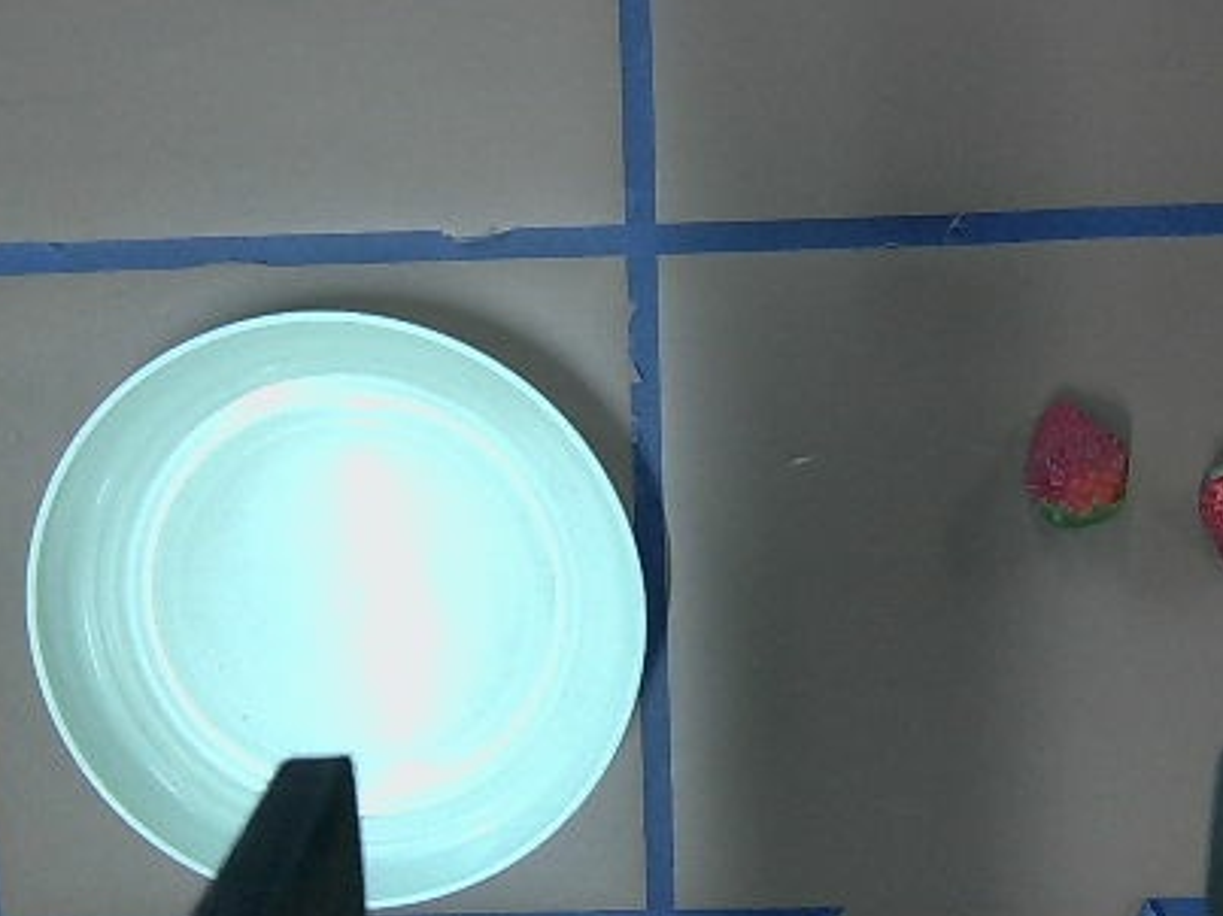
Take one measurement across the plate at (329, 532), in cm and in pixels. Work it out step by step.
Physical size ≈ 19.8 cm
Opposite edges: (31, 545), (642, 661)
Apparent size = √((642 - 31)² + (661 - 545)²) = 622 px
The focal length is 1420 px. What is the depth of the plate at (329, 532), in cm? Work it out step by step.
Depth = focal length · physical size / apparent size = 1420 · 19.8 / 622 = 45.2 cm
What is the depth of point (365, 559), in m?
0.46
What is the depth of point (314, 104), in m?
0.44
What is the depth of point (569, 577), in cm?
46.0
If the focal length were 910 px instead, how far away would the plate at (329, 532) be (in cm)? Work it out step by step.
Depth = focal length · physical size / apparent size = 910 · 19.8 / 622 = 29.0 cm
